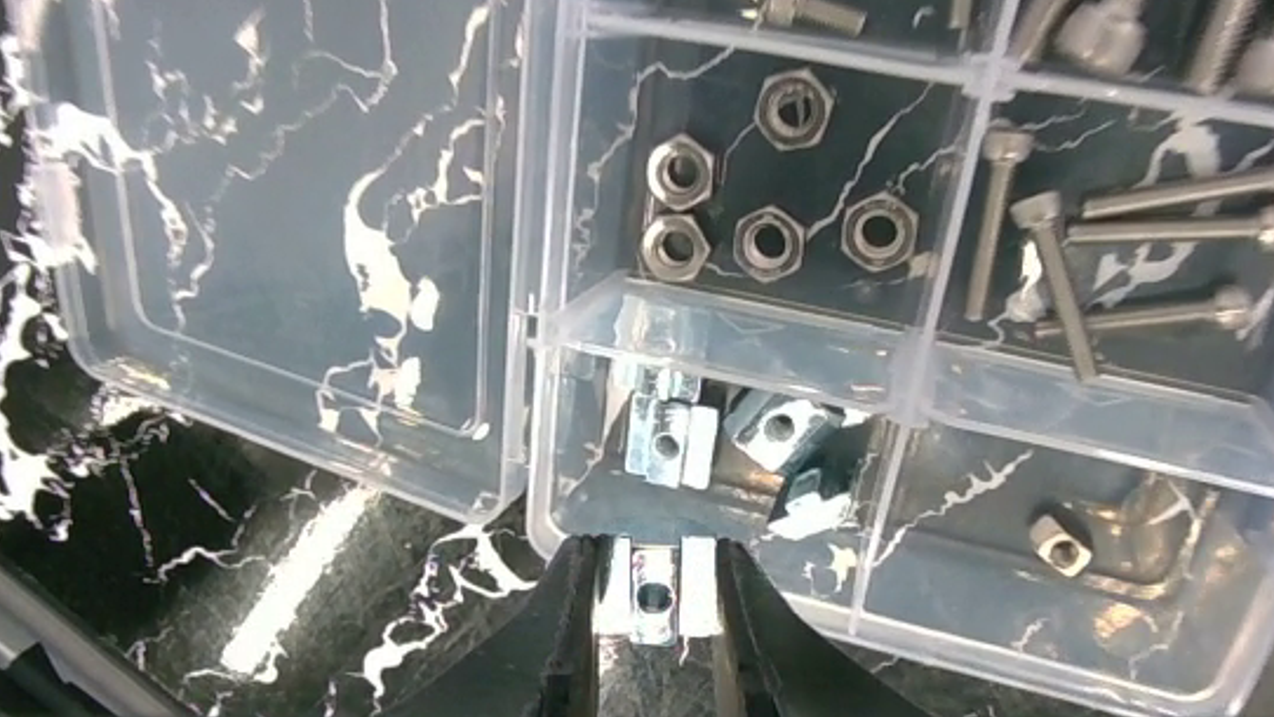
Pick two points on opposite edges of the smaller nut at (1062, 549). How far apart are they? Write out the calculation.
Real span ≈ 1.3 cm
Edge pixels: (1032, 524), (1084, 567)
Span in pixels = √((1084 − 1032)² + (567 − 524)²) = 67 px
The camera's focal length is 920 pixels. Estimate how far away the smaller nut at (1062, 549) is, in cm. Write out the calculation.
Depth = focal length × real span / span in pixels = 920 × 1.3 / 67 = 17.9 cm
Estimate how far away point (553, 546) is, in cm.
18.6
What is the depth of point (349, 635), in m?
0.263
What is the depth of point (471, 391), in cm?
21.8
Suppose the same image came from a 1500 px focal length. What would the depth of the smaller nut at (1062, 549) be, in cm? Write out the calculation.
Depth = focal length × real span / span in pixels = 1500 × 1.3 / 67 = 29.1 cm
